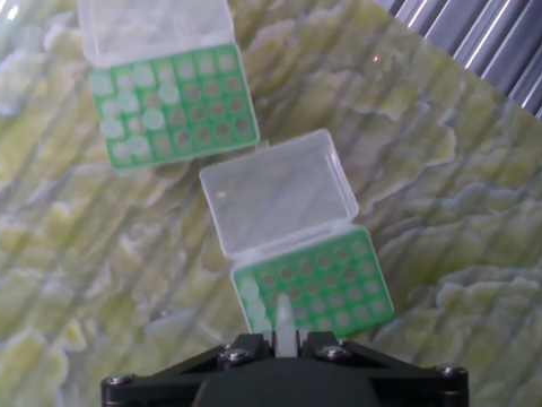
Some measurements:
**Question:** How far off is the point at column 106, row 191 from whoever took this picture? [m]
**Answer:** 0.557 m

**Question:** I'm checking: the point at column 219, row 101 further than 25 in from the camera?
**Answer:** No

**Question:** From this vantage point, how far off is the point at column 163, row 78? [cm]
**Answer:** 41.6 cm

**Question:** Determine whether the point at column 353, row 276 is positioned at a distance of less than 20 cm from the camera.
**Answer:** No

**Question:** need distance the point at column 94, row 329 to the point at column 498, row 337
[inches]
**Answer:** 17.9 in

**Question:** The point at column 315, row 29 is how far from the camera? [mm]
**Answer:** 554 mm

